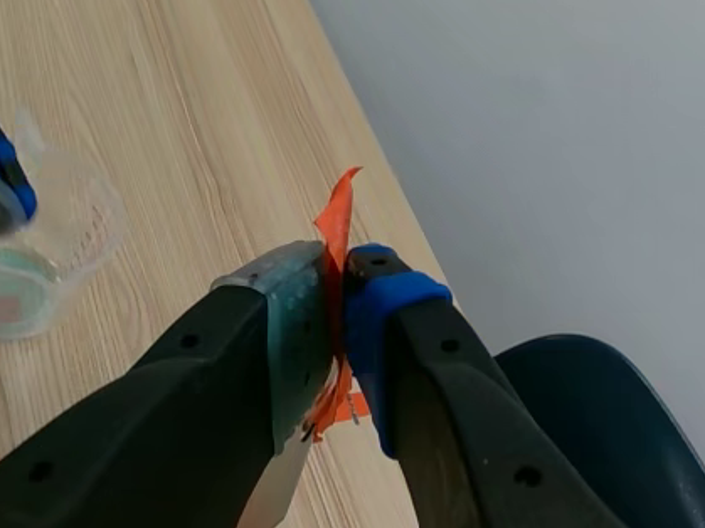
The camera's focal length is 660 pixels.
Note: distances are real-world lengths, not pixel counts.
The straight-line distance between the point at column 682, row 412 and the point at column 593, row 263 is 20.3 in.
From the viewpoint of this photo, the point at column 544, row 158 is 40.3 in away.
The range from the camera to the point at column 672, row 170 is 39.3 in.
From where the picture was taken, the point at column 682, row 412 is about 55.7 in away.
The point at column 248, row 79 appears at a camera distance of 26.1 in.
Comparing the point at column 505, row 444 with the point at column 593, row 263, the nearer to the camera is the point at column 505, row 444.
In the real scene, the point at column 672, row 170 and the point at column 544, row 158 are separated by 7.9 in, point to point.
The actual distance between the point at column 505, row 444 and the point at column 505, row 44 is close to 36.2 in.
